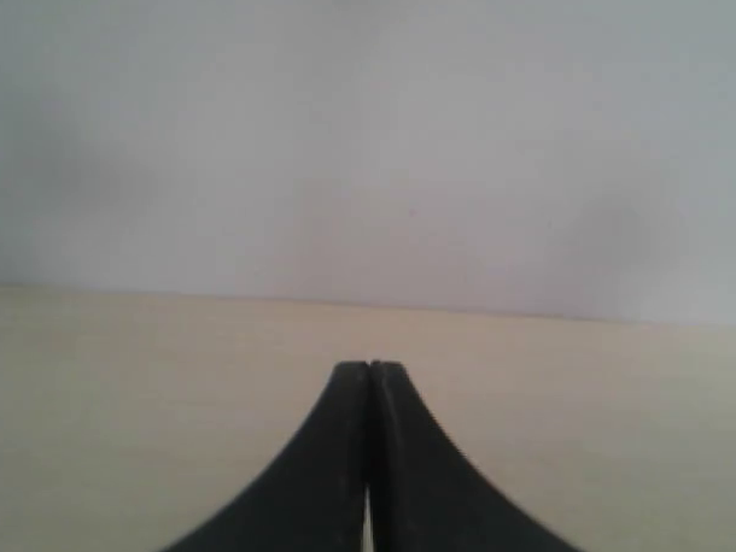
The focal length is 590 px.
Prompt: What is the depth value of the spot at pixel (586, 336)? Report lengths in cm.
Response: Around 71.0 centimeters.

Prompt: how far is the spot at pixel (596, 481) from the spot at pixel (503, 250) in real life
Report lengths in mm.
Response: Around 317 millimeters.

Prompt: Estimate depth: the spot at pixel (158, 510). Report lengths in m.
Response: Around 0.398 meters.

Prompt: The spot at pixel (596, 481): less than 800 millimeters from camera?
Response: Yes.

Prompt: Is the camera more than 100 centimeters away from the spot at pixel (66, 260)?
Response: No.

